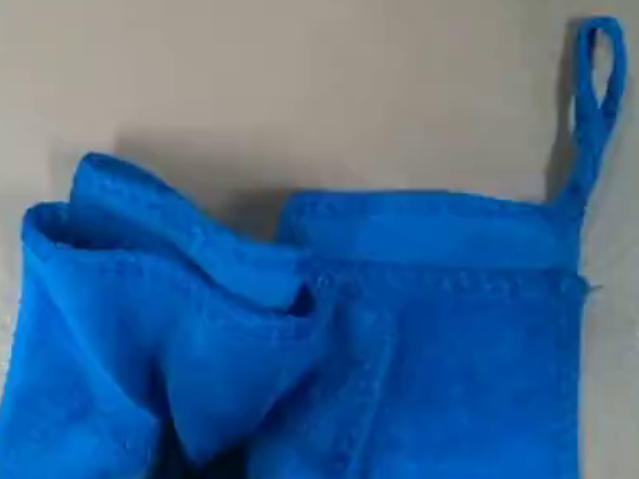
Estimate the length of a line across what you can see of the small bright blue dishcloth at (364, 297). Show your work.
True size ~ 13.8 cm
Edges: (23, 267), (581, 316)
Size in pixels = sqrt((581 - 23)**2 + (316 - 267)**2) = 560 px
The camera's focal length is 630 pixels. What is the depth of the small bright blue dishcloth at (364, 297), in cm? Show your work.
Distance from the camera = focal length * true size / size in pixels = 630 * 13.8 / 560 = 15.5 cm
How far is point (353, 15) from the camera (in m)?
0.157
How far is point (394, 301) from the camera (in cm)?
15.7
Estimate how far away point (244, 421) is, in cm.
13.9
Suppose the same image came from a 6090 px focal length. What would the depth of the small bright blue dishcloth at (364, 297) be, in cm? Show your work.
Distance from the camera = focal length * true size / size in pixels = 6090 * 13.8 / 560 = 150.1 cm
